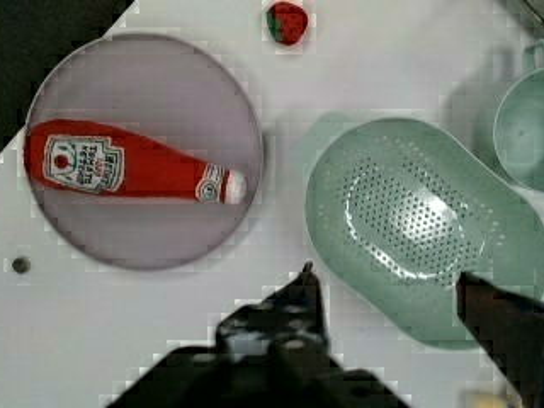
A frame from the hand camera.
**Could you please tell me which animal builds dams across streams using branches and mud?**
Beavers build dams across streams using branches and mud.

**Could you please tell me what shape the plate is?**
Round, like a circle

**How far is the strainer at (424,225) to the surface at (449,53) (cm)?**
They're about 19.6cm apart.

**How far does the surface at (362,184) lie from the point of view of this shot (cm)?**
About 55.1cm from the camera.

**Estimate depth: the strainer at (424,225). (Unit: cm)**
55.1cm from the camera.

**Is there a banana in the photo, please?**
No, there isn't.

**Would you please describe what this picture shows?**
A robot gripper is above a white surface with a red ketchup bottle toy on a plate, a small strawberry, a green strainer and a green cup.

**distance from camera to the surface at (238,24) (cm)?**
Roughly 58.2cm from the viewpoint.

